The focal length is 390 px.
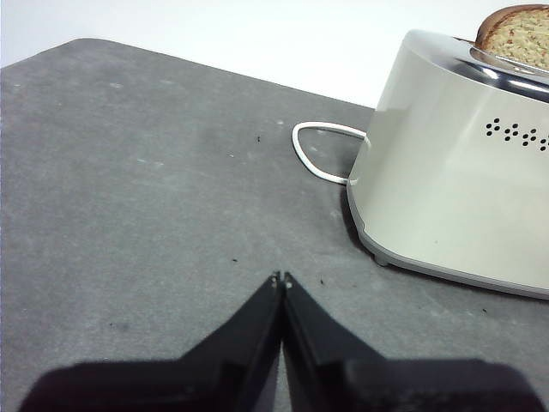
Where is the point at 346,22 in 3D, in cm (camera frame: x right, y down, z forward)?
(12.0, -33.3, 70.9)

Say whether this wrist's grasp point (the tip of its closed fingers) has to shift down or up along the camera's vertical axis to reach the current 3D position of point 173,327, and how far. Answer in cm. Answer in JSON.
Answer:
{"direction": "down", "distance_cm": 5.1}

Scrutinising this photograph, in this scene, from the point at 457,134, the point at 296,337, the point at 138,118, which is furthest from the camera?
the point at 138,118

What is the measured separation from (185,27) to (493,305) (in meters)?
0.670

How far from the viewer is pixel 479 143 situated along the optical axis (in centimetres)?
27.3

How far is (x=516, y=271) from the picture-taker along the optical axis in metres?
0.332

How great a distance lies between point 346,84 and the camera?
0.769 metres

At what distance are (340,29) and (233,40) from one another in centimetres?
19.9

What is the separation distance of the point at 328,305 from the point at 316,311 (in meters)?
0.207

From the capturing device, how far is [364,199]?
1.168 ft

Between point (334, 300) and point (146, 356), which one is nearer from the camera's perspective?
point (146, 356)

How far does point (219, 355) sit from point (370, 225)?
281mm

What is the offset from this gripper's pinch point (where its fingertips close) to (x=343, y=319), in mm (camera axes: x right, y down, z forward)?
(47, 58, 158)

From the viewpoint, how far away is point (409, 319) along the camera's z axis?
0.307m

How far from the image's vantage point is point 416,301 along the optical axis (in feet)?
1.067

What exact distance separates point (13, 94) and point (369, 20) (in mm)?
572

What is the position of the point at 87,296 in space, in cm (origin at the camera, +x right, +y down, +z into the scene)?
(-12.7, 5.9, 25.7)

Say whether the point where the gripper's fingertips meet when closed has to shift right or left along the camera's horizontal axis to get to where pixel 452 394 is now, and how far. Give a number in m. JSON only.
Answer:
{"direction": "right", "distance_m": 0.023}

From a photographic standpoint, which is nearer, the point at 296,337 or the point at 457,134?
the point at 296,337

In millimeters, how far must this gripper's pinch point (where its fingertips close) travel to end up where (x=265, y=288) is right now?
18

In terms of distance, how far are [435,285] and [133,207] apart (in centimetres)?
27.7

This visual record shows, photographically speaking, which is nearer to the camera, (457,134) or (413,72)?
(457,134)

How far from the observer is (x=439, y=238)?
1.045 ft

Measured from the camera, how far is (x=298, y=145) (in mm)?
521

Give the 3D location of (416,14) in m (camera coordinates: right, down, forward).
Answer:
(0.241, -0.342, 0.696)

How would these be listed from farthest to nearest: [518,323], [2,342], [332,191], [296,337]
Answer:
[332,191], [518,323], [2,342], [296,337]

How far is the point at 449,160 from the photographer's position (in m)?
0.284
